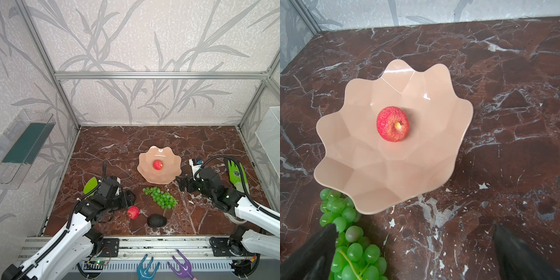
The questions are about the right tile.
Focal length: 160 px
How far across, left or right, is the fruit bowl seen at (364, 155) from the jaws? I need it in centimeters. Left by 8.4 centimetres
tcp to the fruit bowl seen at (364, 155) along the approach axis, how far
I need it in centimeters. 18.2 centimetres
